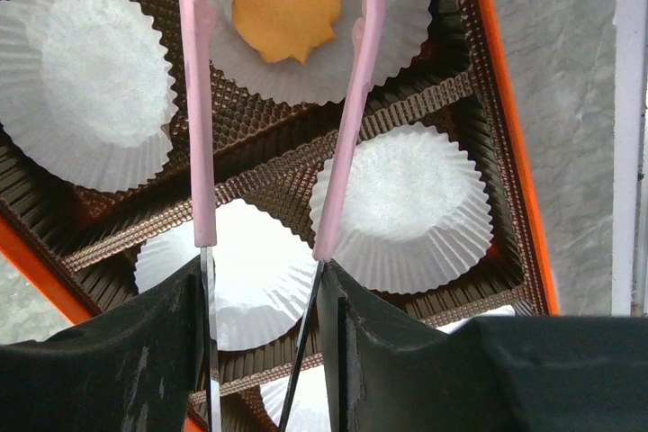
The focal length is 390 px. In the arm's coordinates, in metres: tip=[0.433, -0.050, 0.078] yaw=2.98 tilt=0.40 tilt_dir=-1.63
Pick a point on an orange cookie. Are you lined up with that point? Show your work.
Orange cookie: pixel (283, 26)
Spot straight below the gripper: (273, 210)
Offset right in the picture: about 0.005 m
Offset up in the picture: about 0.081 m
Picture right, in the arm's axes = (cos(yaw), sin(yaw)) = (cos(2.98), sin(2.98)) = (-0.987, 0.161)
Picture up, in the arm's axes = (-sin(yaw), cos(yaw)) = (-0.161, -0.987)
Move = offset right * picture right + offset up * picture up = 0.005 * (-0.987, 0.161) + 0.081 * (-0.161, -0.987) = (-0.018, -0.079) m
New position = tip + move = (0.433, -0.050) + (-0.018, -0.079) = (0.415, -0.129) m
Length of the move = sqrt((-0.018)^2 + (-0.079)^2) = 0.081 m
Lined up (within 0.02 m)? 0.081 >= 0.02, so no
